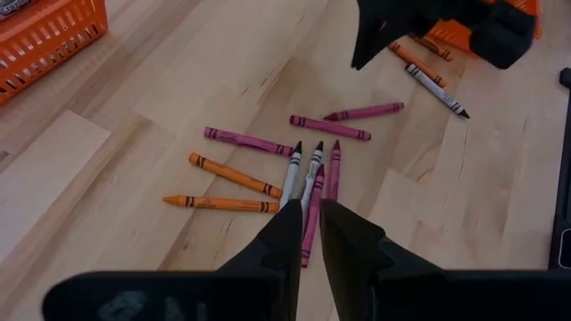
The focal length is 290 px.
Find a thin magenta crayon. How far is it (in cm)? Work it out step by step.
Pixel: (319, 177)
Endpoints: (303, 267), (322, 164)
Apparent span = sqrt((322 - 303)**2 + (267 - 164)**2) = 105 px
Real span ~ 9.1 cm
Distance from the camera = focal length * real span / apparent span = 290 * 9.1 / 105 = 25.1 cm
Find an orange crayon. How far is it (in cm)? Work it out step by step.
Pixel: (223, 170)
Endpoints: (189, 156), (281, 195)
Apparent span = sqrt((281 - 189)**2 + (195 - 156)**2) = 100 px
Real span ~ 8.4 cm
Distance from the camera = focal length * real span / apparent span = 290 * 8.4 / 100 = 24.4 cm
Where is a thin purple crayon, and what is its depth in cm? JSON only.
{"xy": [389, 108], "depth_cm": 30.5}
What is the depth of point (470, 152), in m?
0.315
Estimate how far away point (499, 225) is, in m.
0.295
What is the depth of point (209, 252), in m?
0.229
